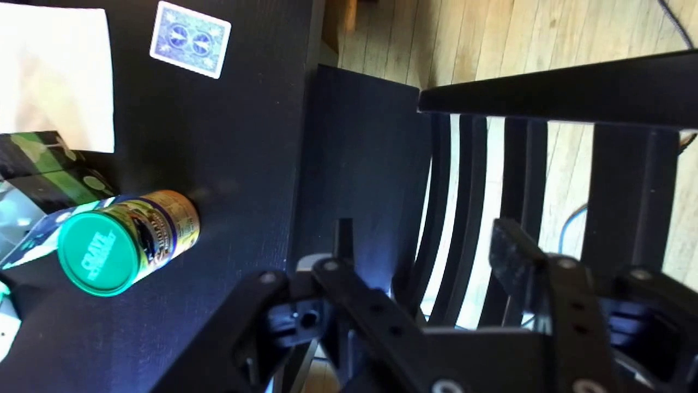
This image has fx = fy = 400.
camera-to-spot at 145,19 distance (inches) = 18.5
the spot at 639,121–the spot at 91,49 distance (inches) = 22.0
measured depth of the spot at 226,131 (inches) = 19.2
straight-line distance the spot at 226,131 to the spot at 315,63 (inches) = 5.4
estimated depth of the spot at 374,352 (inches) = 3.3
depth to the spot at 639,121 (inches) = 9.7
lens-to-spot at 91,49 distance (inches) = 18.9
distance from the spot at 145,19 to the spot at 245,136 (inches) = 7.0
